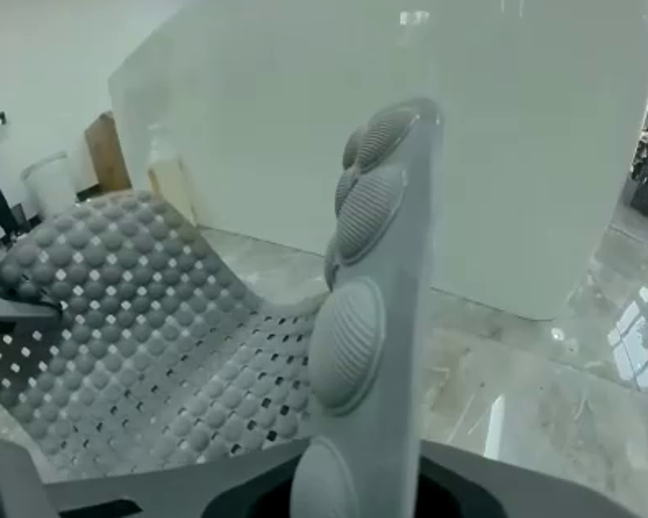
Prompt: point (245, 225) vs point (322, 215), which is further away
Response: point (245, 225)

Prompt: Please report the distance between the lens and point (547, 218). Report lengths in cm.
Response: 24.6 centimeters

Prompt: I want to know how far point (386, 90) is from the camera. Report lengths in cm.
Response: 30.1 centimeters

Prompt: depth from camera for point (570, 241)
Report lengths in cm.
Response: 23.6 centimeters

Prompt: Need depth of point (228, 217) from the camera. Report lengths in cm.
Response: 61.7 centimeters

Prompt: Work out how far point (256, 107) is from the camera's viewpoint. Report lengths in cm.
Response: 42.5 centimeters

